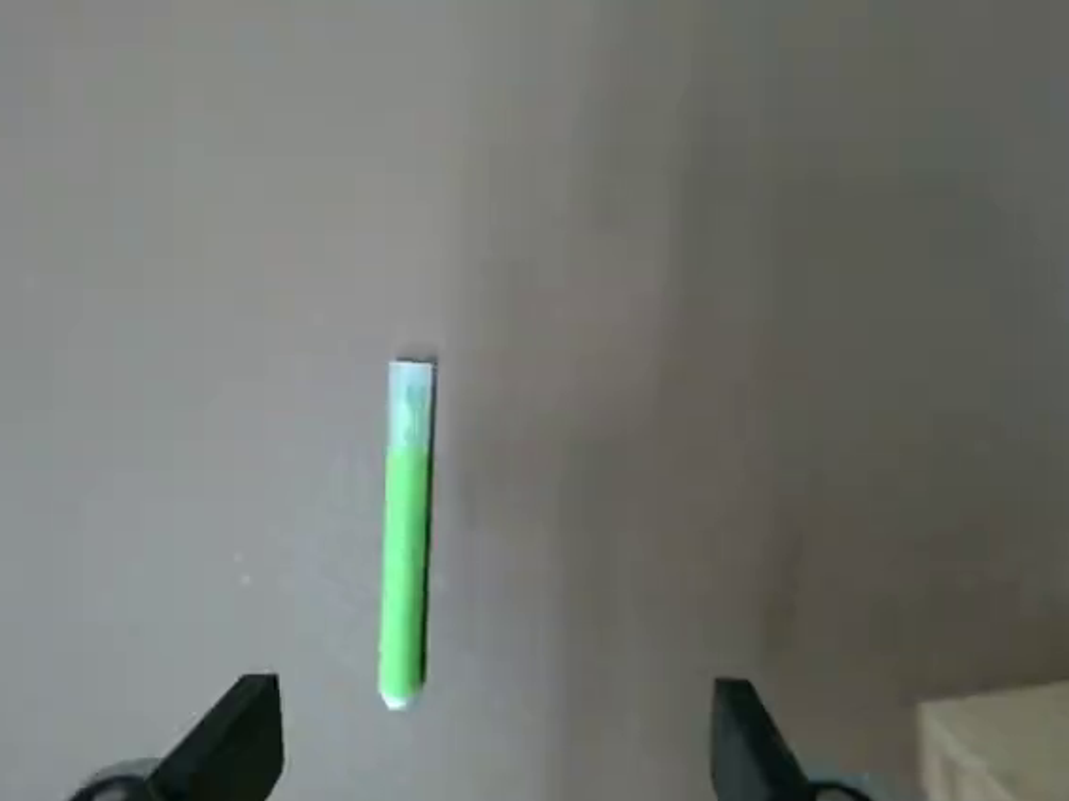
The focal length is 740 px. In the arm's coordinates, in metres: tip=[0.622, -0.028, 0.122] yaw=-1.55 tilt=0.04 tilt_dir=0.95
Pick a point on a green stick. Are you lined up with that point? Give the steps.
Green stick: at (412, 378)
Spot straight below the gripper: (532, 555)
Gap right in the picture ≈ -0.043 m
Gap up in the picture ≈ 0.065 m
Picture right, in the arm's axes = (cos(yaw), sin(yaw)) = (cos(-1.55), sin(-1.55)) = (0.021, -1.000)
Picture up, in the arm's axes = (-sin(yaw), cos(yaw)) = (1.000, 0.021)
Move = gap right * picture right + gap up * picture up = -0.043 * (0.021, -1.000) + 0.065 * (1.000, 0.021) = (0.064, 0.044) m
Target = tip + move = (0.622, -0.028) + (0.064, 0.044) = (0.686, 0.016) m
Distance to move = sqrt(0.064^2 + 0.044^2) = 0.078 m
Lined up (within 0.02 m)? 0.078 >= 0.02, so no
